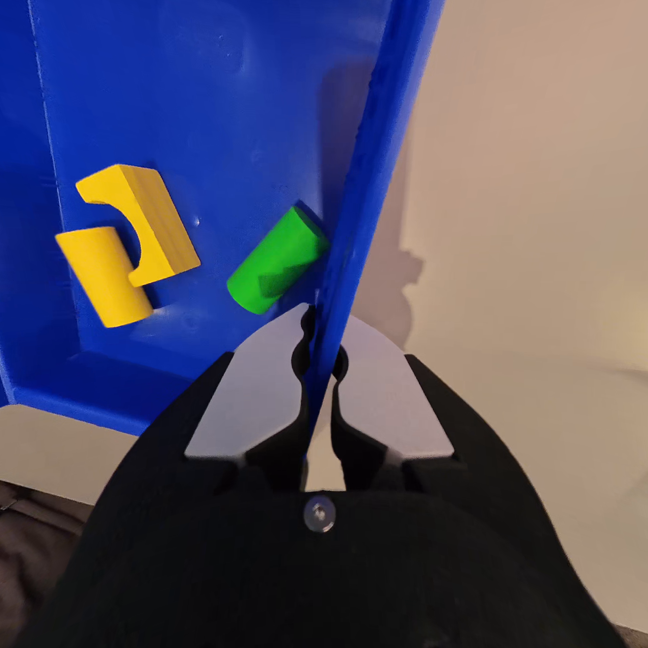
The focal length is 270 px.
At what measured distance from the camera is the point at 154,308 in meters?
0.204

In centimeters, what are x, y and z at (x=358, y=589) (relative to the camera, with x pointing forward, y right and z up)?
(4.2, 0.5, -4.1)

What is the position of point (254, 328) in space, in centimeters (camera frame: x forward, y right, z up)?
(20.1, -5.1, -0.3)

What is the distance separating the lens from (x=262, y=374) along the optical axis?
8.7 cm

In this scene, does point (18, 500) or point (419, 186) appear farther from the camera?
point (18, 500)

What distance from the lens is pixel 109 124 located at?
0.161 meters

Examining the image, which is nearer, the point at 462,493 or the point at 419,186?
the point at 462,493

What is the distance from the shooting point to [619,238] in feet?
0.515

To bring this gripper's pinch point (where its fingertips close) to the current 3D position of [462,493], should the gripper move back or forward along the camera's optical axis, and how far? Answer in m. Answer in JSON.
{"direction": "back", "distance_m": 0.088}

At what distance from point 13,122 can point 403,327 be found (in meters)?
0.257

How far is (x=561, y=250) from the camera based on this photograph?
6.42 inches

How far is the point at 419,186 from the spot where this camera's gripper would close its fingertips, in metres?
0.094

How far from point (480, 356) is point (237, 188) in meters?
0.200

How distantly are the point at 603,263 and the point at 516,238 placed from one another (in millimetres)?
54

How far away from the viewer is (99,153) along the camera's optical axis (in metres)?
0.167

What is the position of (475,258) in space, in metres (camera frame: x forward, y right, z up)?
(0.170, 0.095, 0.041)

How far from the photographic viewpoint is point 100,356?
22.4 cm

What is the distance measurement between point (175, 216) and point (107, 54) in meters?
0.086

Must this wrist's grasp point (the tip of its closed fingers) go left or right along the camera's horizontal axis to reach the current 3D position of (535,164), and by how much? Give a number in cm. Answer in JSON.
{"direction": "right", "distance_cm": 11.7}

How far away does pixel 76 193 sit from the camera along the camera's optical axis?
177 mm

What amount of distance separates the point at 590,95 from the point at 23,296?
34.2 cm

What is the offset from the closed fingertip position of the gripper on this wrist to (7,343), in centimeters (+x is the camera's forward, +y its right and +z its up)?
(2.9, -20.2, -1.9)

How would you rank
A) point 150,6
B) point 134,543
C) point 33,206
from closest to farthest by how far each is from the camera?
1. point 134,543
2. point 150,6
3. point 33,206

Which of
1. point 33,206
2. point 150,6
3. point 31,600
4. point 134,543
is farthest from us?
point 31,600

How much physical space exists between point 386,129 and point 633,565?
456 millimetres

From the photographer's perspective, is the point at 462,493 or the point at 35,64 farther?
the point at 35,64

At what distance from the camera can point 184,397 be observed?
7.9 cm
